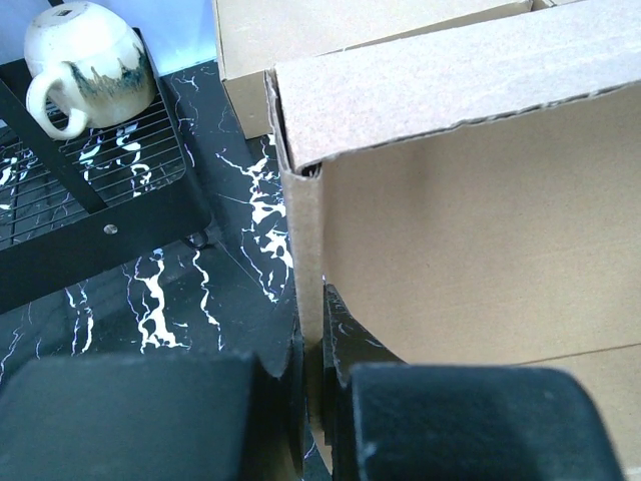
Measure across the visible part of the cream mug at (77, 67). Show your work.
Actual size ~ 9.9 cm
Edge pixels: (31, 82), (142, 47)
Apparent size = sqrt((142 - 31)**2 + (82 - 47)**2) = 116 px
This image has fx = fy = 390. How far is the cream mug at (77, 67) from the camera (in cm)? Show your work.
Depth = focal length * actual size / apparent size = 390 * 9.9 / 116 = 33.3 cm
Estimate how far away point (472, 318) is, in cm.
19.9
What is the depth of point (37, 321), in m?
0.291
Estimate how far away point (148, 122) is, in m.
0.398
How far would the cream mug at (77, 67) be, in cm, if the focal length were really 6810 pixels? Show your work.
Depth = focal length * actual size / apparent size = 6810 * 9.9 / 116 = 581.2 cm
